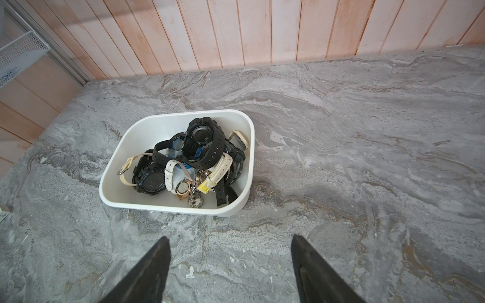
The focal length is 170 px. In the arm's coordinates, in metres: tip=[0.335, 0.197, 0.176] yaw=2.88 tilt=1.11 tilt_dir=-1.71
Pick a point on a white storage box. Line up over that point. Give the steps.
White storage box: at (155, 128)
Spot straight below the gripper: (262, 267)
Error right in the image ≈ -0.191 m
Error up in the image ≈ 0.222 m
Image right, in the arm's axes = (cos(yaw), sin(yaw)) = (cos(2.88), sin(2.88)) = (-0.966, 0.259)
Image up, in the arm's axes = (-sin(yaw), cos(yaw)) = (-0.259, -0.966)
Move = error right × image right + error up × image up = -0.191 × (-0.966, 0.259) + 0.222 × (-0.259, -0.966) = (0.127, -0.264) m
Target = tip + move = (0.335, 0.197) + (0.127, -0.264) = (0.462, -0.067) m
Distance to move = √(0.127² + (-0.264)²) = 0.293 m
Lined up already (within 0.02 m)? 0.293 ≥ 0.02, so no
